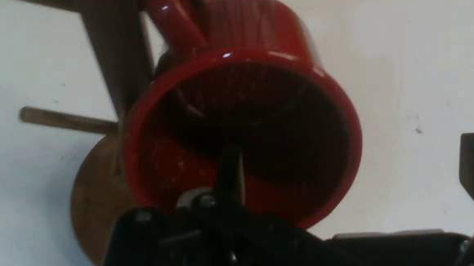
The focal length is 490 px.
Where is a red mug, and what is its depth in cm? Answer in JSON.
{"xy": [240, 79], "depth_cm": 27.6}
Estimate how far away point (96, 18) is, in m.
0.20
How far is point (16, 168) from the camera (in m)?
0.44
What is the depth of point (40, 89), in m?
0.48
